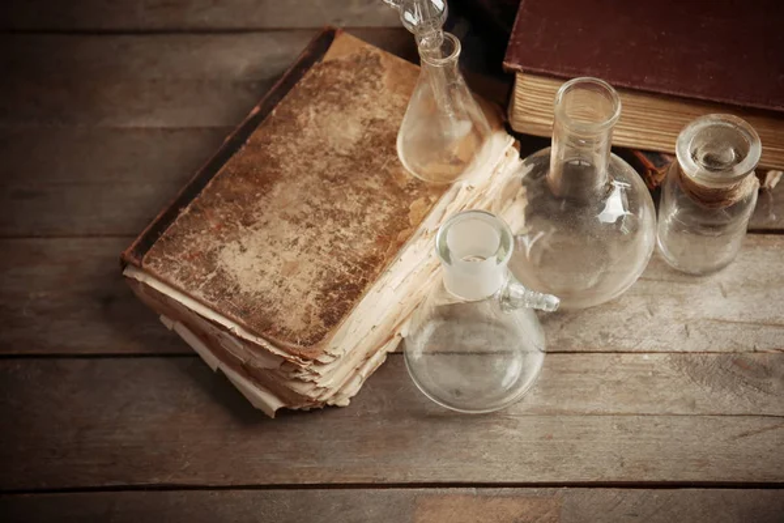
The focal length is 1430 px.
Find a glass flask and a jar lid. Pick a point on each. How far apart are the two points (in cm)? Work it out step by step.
Glass flask: pixel (580, 205), depth ~ 84.1 cm
Jar lid: pixel (718, 149), depth ~ 82.8 cm
Difference in the image plane ~ 8.4 cm
Depth difference = 84.1 - 82.8 = 1.3 cm
Distance = sqrt(difference in the image plane**2 + depth difference**2) = sqrt(8.4**2 + 1.3**2) = 8.5 cm
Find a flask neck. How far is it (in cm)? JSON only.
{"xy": [582, 139], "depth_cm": 78.8}
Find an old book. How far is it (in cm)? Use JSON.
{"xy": [307, 234], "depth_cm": 88.5}
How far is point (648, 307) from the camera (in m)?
0.912
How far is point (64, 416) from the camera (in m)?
0.917
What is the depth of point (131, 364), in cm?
92.8
